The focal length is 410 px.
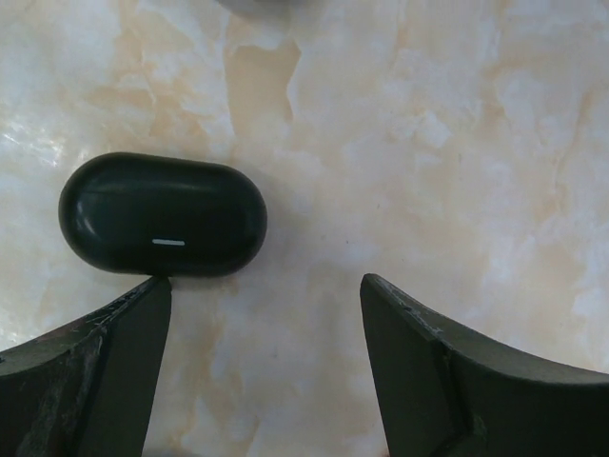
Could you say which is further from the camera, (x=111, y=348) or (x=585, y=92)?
(x=585, y=92)

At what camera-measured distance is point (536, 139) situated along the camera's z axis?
0.683 ft

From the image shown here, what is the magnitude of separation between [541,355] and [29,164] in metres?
0.248

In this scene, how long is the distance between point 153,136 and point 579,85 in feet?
0.688

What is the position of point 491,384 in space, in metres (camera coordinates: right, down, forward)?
(0.029, 0.024, 0.065)

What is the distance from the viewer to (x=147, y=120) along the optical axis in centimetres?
14.4

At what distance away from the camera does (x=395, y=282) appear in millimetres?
184

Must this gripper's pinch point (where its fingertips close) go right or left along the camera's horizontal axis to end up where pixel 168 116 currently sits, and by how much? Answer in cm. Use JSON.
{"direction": "left", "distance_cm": 3.5}

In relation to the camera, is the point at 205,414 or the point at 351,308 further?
the point at 351,308

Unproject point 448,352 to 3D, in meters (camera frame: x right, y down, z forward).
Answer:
(0.029, 0.025, 0.084)

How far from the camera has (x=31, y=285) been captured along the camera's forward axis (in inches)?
5.24

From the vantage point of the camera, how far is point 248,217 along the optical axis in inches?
5.39

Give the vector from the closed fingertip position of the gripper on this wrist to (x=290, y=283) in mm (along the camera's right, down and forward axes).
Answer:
(9, 1, 18)

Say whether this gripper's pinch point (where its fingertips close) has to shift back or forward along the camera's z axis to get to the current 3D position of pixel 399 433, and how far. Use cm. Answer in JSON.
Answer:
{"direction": "back", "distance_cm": 3.9}

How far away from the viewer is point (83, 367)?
0.077 meters

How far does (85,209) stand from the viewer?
0.386 feet

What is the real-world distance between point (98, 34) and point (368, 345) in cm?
14.0

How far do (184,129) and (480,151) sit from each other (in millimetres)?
134

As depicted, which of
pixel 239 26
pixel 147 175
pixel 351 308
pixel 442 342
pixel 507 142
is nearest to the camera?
pixel 442 342

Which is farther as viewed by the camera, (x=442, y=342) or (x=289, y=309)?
(x=289, y=309)

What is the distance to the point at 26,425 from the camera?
0.059 metres

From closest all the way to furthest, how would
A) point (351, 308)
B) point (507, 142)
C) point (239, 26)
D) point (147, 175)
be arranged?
point (147, 175) < point (239, 26) < point (351, 308) < point (507, 142)

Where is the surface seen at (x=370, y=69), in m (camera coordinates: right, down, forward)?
(0.027, -0.066, 0.174)

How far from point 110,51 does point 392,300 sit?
0.408 ft

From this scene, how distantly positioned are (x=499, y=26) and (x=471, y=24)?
1.6 cm

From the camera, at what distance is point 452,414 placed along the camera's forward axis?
0.256 ft

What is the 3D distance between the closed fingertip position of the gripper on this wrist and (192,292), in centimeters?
2.9
